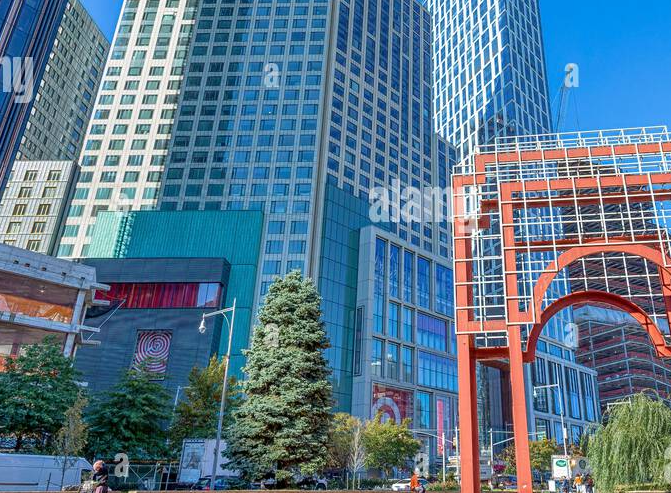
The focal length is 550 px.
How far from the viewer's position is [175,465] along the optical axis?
4313 cm

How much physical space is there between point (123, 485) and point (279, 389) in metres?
13.0

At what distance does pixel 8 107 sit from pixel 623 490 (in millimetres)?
82571

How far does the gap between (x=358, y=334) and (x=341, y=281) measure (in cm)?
798

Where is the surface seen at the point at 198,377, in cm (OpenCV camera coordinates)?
(-1002, 1011, 4477)

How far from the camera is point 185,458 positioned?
34.9 metres

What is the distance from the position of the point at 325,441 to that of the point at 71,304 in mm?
34109

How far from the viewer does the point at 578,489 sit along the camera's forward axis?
39205mm

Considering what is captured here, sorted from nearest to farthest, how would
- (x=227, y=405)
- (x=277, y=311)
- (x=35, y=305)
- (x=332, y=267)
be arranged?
(x=277, y=311)
(x=227, y=405)
(x=35, y=305)
(x=332, y=267)

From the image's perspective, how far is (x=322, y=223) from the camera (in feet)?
261

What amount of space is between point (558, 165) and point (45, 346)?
31816 mm

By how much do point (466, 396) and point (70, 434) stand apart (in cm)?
2098

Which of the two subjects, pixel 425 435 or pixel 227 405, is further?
pixel 425 435

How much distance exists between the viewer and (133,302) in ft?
234

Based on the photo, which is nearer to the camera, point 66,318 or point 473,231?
point 473,231

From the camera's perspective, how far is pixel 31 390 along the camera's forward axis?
34482mm

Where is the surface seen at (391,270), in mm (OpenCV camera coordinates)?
(8510, 3438, 78002)

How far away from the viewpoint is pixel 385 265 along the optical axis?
77.7 metres

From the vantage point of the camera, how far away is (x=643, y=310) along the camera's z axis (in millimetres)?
21910

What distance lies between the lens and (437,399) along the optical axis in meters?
73.6

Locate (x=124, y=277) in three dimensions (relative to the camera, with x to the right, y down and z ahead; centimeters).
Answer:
(-2468, 384, 7232)

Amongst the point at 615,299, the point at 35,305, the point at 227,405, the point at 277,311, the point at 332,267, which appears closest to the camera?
the point at 615,299

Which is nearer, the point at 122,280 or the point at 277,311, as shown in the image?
the point at 277,311
